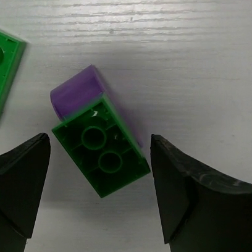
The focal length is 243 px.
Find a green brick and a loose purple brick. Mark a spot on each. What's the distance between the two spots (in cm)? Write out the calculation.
Green brick: pixel (103, 159), depth ≈ 13.0 cm
Loose purple brick: pixel (76, 91), depth ≈ 14.0 cm
Difference across the image ≈ 4.0 cm
Depth difference = 14.0 - 13.0 = 1.0 cm
Total distance = √(difference across the image² + depth difference²) = √(4.0² + 1.0²) = 4.1 cm
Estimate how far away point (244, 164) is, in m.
0.171
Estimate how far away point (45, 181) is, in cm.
17.9
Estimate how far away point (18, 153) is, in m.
0.108
